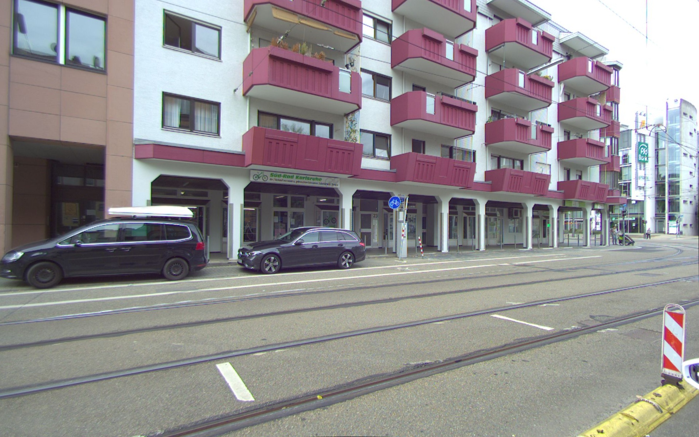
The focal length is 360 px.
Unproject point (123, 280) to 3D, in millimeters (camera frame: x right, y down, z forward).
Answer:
(-6191, 1537, 9728)

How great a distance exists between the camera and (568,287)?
8.52 metres

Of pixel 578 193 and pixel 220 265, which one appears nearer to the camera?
pixel 220 265

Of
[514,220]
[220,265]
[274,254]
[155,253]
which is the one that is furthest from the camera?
[514,220]

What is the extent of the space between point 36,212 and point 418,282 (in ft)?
47.6

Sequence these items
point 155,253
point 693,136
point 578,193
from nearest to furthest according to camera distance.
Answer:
point 155,253
point 578,193
point 693,136

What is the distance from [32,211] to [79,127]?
16.3 feet

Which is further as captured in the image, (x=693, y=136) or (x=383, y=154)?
(x=693, y=136)

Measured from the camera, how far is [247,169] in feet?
45.9

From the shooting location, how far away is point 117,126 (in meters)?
11.6

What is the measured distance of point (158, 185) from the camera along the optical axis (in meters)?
15.8

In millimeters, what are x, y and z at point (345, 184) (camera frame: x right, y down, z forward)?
(-298, -1606, 16455)

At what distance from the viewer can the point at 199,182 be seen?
16.7m

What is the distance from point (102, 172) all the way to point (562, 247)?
84.0 ft

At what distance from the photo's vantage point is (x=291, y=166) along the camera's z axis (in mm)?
13850

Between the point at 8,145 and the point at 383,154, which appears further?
the point at 383,154

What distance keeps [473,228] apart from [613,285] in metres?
12.9

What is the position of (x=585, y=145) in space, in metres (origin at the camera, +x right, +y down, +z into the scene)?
(16.44, -5.10, 25.18)

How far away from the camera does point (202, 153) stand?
41.5 ft

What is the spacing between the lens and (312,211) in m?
19.9

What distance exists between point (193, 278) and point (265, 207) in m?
8.68

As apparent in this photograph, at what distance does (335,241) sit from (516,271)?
6006mm

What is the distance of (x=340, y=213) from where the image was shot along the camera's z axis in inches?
644
